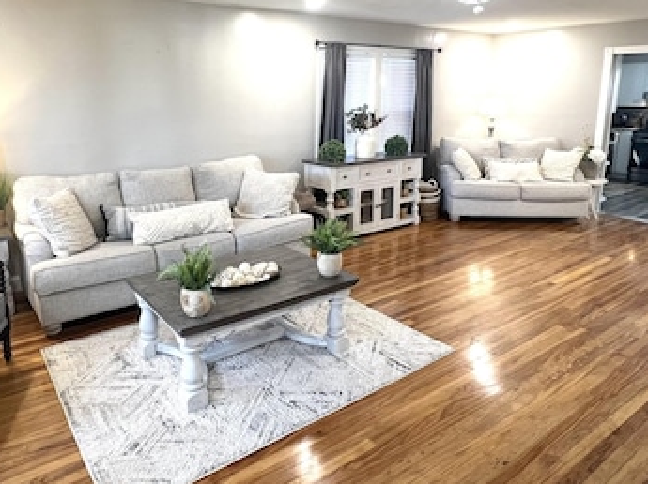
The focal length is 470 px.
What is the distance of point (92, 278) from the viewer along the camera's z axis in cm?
296

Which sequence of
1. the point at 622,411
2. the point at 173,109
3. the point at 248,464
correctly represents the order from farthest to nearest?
the point at 173,109
the point at 622,411
the point at 248,464

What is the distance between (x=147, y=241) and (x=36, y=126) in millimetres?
1297

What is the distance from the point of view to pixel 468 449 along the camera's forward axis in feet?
7.31

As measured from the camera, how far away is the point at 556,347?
306 centimetres

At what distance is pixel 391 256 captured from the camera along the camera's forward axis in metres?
4.57

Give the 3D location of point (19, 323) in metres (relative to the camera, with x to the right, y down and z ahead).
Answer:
(-2.10, 0.54, 3.08)

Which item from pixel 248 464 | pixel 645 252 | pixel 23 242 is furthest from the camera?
pixel 645 252

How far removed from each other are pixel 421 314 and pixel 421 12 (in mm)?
3037

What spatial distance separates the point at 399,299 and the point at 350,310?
44 centimetres

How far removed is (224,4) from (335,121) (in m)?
1.74

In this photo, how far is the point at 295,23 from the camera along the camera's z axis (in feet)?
14.9

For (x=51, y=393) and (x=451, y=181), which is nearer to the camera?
(x=51, y=393)

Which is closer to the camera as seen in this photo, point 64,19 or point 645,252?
point 64,19

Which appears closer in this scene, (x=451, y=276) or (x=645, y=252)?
(x=451, y=276)

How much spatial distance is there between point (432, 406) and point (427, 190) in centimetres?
367

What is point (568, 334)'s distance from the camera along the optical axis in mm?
3224

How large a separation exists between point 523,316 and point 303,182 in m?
2.53

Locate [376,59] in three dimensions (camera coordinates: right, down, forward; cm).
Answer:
(60, -219, 533)

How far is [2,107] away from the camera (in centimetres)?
312

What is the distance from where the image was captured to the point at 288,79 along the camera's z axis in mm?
4668

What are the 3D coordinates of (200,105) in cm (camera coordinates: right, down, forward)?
(-117, -129, 411)

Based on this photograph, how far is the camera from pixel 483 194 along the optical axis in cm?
567
